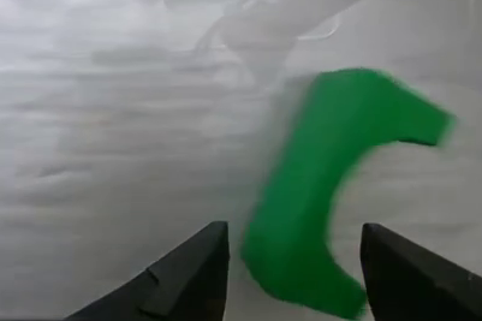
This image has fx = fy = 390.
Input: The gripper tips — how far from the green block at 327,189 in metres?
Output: 0.016 m
